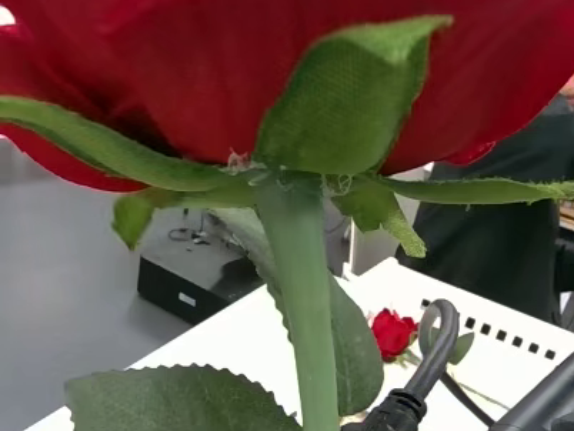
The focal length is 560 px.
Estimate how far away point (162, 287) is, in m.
2.338
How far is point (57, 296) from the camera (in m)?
2.269
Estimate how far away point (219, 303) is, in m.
2.203
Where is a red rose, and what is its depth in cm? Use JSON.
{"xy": [393, 334], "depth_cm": 79.7}
